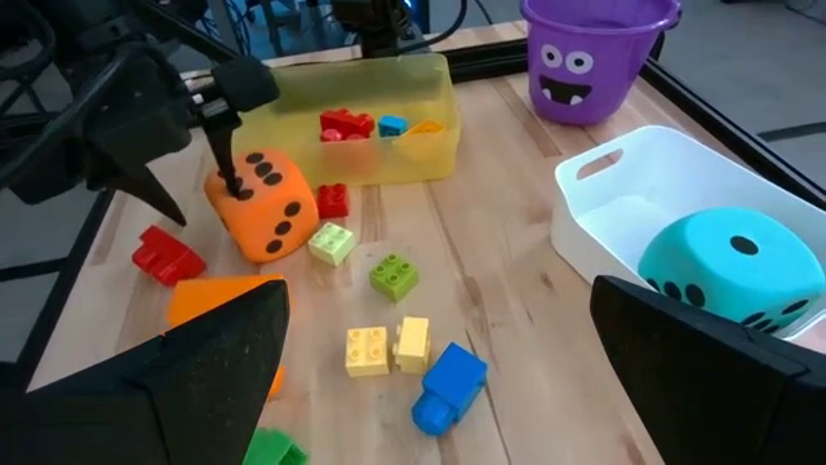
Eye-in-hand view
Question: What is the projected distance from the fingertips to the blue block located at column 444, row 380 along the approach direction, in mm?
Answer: 140

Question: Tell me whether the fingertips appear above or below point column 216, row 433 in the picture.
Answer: above

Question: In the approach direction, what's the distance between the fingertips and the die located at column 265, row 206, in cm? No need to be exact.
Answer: 26

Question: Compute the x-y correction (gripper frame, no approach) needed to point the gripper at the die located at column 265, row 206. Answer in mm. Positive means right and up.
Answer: -141, -56

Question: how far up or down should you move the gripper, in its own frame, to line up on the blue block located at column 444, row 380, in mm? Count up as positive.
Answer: -145

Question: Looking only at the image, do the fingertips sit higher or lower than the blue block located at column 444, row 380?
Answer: higher

